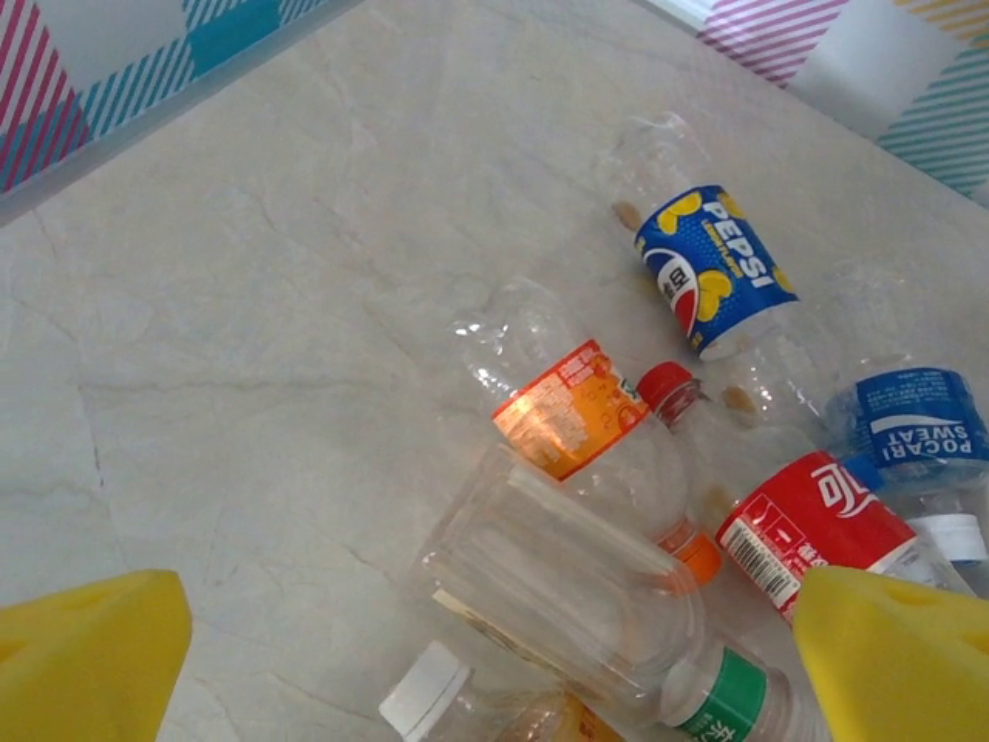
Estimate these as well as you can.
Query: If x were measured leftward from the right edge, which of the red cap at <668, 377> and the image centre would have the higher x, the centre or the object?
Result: the centre
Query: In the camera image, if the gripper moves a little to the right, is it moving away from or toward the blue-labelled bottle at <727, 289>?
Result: toward
